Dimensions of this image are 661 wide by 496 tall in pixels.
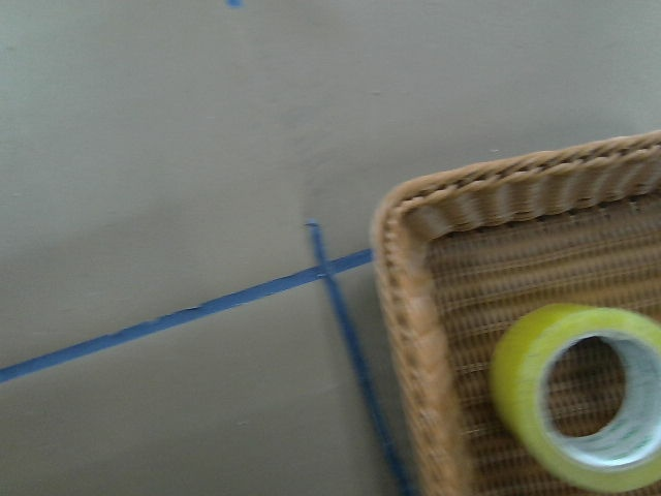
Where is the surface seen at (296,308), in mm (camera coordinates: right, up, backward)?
(-25, -42, -348)

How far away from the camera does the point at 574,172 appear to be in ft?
0.925

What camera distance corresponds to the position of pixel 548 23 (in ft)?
1.140

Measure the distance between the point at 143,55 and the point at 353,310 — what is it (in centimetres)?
24.8

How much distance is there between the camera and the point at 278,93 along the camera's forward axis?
1.167 feet

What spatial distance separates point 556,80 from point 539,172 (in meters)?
0.109

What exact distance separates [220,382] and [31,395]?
5.65 inches

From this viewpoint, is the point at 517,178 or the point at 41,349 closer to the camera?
the point at 517,178

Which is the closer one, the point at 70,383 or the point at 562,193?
the point at 562,193

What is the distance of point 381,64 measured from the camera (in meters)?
0.353

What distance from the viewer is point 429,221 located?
30.8 centimetres

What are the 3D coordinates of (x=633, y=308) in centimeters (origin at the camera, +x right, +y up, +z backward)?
(20.9, -4.0, -33.1)

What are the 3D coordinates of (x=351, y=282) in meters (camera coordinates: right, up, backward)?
(0.015, -0.023, -0.347)

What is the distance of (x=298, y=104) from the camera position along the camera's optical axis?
355mm

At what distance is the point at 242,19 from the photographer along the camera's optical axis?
35.9cm

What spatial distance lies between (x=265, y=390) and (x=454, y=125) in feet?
0.772

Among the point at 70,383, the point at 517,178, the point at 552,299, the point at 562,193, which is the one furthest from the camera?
the point at 70,383

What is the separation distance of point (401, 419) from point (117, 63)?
337mm

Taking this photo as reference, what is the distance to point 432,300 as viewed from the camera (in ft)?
1.094

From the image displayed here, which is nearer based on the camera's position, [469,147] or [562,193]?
[562,193]

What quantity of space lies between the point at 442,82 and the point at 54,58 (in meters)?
0.294

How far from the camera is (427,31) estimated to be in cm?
35.2

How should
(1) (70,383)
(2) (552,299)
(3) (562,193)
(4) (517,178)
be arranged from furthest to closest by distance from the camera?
(1) (70,383), (2) (552,299), (3) (562,193), (4) (517,178)
